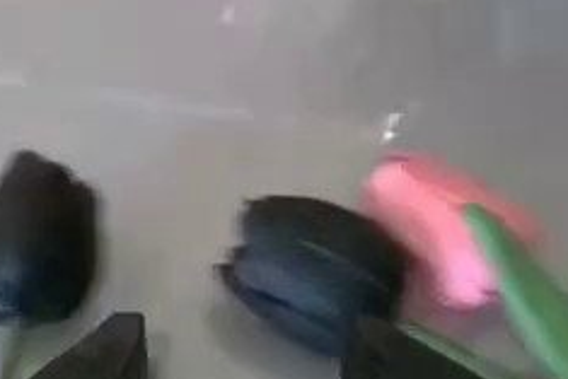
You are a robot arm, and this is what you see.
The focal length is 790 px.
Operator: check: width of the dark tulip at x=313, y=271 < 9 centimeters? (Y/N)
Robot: Y
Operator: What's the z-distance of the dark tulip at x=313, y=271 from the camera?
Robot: around 18.5 centimeters
